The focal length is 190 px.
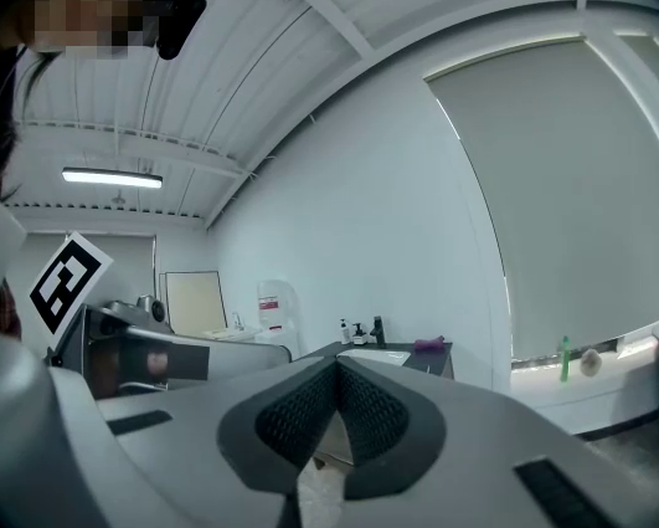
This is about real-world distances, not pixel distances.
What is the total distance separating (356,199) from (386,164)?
0.31m

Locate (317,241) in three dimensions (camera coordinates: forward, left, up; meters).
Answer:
(1.528, 0.101, 0.183)

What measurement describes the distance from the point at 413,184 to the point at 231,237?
2.78 metres

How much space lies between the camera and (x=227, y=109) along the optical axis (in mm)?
1463

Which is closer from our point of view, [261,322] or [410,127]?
[410,127]

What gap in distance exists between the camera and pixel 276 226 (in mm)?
1949

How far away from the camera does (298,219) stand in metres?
1.69

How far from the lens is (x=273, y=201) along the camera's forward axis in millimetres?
1992

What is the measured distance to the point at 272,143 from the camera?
6.073 ft

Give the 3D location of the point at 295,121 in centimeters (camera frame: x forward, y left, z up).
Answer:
(159.2, 33.5, 139.9)

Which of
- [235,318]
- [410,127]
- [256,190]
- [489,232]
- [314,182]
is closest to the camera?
[489,232]

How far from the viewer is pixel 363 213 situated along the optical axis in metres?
1.24

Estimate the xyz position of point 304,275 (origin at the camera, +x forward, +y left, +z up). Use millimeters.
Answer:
(1629, 216, -97)

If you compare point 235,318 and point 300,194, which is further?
point 235,318

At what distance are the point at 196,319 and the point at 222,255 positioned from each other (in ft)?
4.12

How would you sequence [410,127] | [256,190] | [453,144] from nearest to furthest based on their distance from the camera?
[453,144]
[410,127]
[256,190]

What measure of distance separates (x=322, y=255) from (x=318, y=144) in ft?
3.31

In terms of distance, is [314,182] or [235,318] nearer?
[314,182]

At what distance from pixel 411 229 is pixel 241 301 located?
246.7 centimetres

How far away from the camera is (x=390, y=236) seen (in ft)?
3.63

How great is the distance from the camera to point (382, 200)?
114.1cm

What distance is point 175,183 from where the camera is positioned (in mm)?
2358

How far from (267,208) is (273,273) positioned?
0.77 m
